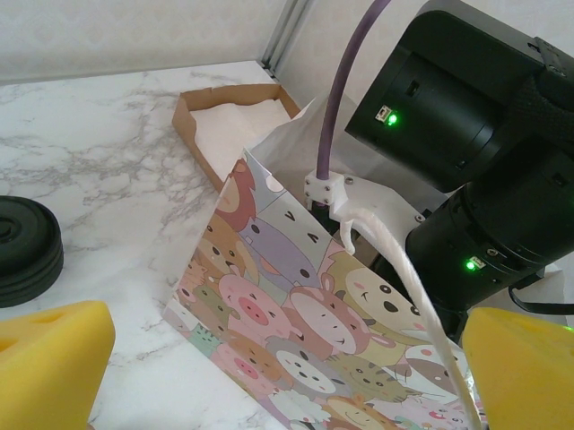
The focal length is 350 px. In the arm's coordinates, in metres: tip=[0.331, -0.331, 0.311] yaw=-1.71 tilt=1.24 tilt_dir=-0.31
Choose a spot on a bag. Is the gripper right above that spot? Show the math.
Bag: at (305, 313)
Where the gripper would land: below the image
Error right in the image ≈ 0.061 m
Error up in the image ≈ 0.054 m
Image right, in the arm's axes = (cos(yaw), sin(yaw)) = (cos(-1.71), sin(-1.71)) = (-0.139, -0.990)
Image up, in the arm's axes = (-sin(yaw), cos(yaw)) = (0.990, -0.139)
Move = error right * image right + error up * image up = 0.061 * (-0.139, -0.990) + 0.054 * (0.990, -0.139) = (0.045, -0.068) m
New position = tip + move = (0.331, -0.331) + (0.045, -0.068) = (0.376, -0.399) m
Length of the move = sqrt(0.045^2 + (-0.068)^2) = 0.082 m
Lined up (within 0.02 m)? 0.082 >= 0.02, so no
